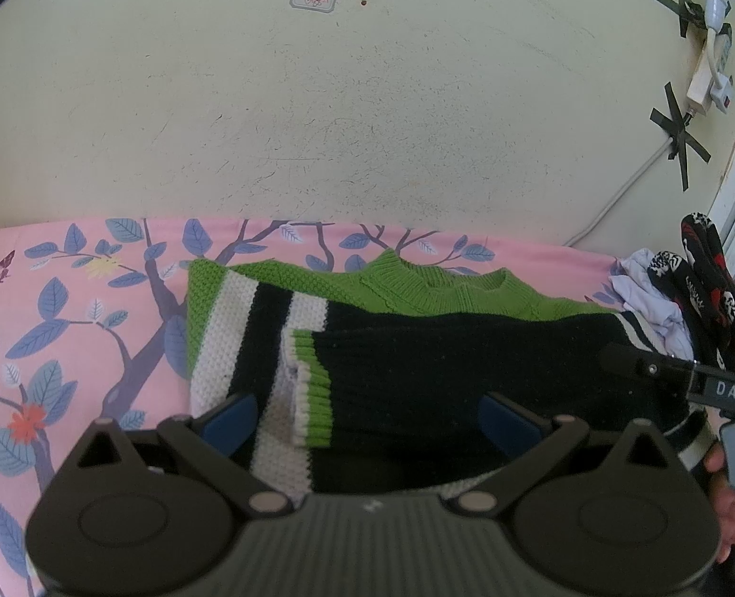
When you look at this picture and think about how far things are from the camera, which would you say is nearer, the spot at x=153, y=220 or the spot at x=533, y=397?
spot at x=533, y=397
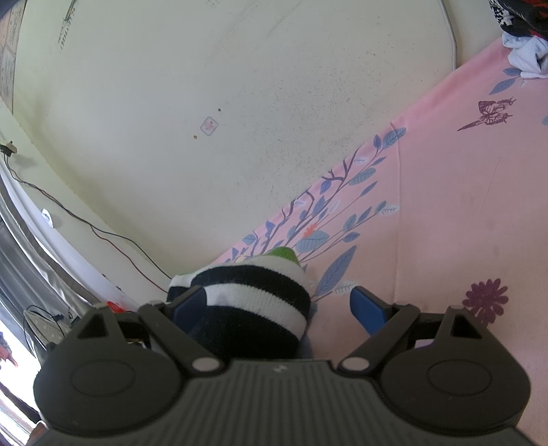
When you look at this picture and think about how far things are from the camera, which would you say is nearer, the spot at x=424, y=230 or the spot at x=406, y=38?
spot at x=424, y=230
